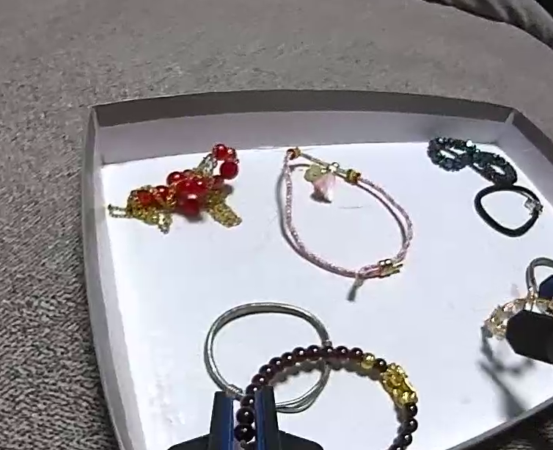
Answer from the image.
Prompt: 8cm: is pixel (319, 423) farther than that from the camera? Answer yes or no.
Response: yes

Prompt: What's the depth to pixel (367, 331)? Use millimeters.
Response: 176

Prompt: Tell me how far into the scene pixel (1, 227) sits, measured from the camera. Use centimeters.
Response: 18.0

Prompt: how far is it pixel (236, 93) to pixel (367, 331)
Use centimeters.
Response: 13.6

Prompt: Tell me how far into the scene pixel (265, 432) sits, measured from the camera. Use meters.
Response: 0.095

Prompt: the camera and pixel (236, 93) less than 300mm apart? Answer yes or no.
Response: yes

